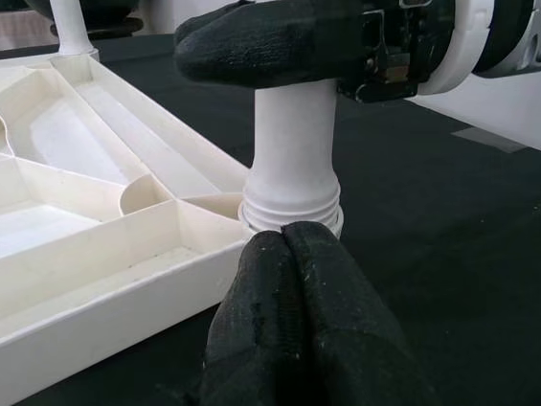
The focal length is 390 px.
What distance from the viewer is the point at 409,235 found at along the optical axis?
0.282 m

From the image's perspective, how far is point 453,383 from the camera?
18.7cm

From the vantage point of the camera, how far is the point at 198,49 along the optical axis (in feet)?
0.402

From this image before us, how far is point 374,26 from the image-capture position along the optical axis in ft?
0.441

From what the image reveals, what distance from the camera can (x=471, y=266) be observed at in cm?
25.5

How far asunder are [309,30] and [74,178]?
184 millimetres

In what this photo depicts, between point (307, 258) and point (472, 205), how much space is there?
286mm

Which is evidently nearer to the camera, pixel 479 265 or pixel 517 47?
pixel 517 47

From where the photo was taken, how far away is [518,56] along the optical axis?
0.513 ft

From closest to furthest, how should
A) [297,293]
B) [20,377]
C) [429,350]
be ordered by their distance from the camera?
[297,293] → [20,377] → [429,350]

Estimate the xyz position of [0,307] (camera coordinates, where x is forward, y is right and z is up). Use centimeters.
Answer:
(18.4, -12.9, -5.0)

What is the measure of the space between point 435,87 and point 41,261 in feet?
0.645

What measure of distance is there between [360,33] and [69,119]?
33.2 cm

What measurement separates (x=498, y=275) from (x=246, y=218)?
0.167 meters

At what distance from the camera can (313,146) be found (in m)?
0.175

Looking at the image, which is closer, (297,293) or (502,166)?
(297,293)

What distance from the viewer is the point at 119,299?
157 millimetres

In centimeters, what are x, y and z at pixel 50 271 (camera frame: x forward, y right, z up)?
(19.3, -11.0, -3.4)

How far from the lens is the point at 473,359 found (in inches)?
7.83

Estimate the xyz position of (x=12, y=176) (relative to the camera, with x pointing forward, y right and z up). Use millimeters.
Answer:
(256, -172, 18)

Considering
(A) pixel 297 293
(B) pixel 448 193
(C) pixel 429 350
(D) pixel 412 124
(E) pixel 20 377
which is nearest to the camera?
(A) pixel 297 293

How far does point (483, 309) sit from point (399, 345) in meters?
0.196

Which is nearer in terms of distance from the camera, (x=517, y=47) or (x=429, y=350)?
(x=517, y=47)
